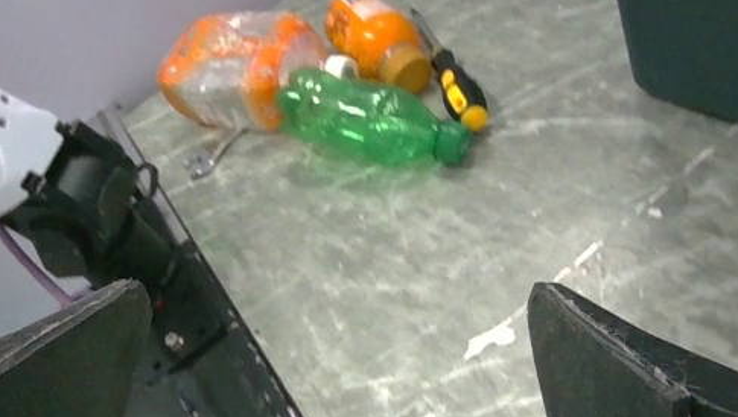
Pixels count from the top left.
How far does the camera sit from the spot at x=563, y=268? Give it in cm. Looks like 41.9 cm.
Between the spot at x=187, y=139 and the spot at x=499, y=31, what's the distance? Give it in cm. Roughly 32.2 cm.
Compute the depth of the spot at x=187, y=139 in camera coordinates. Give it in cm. Roughly 66.7 cm from the viewpoint.
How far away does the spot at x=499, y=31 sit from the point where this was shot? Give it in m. About 0.589 m.
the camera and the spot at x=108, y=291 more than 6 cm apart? Yes.
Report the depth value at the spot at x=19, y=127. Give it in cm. The depth is 42.4 cm.
